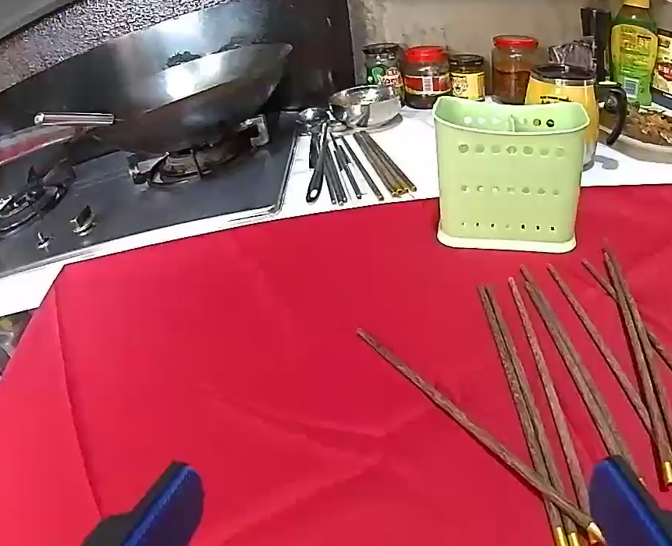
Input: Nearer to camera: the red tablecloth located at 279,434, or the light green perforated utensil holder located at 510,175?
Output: Should be the red tablecloth.
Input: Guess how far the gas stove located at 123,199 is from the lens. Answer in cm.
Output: That's 72.4 cm.
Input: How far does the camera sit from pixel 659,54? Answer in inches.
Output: 29.2 in.
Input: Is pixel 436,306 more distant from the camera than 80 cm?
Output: No
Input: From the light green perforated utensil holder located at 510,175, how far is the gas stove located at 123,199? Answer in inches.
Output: Estimated: 23.3 in.
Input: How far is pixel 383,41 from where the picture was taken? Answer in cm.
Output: Roughly 84.8 cm.
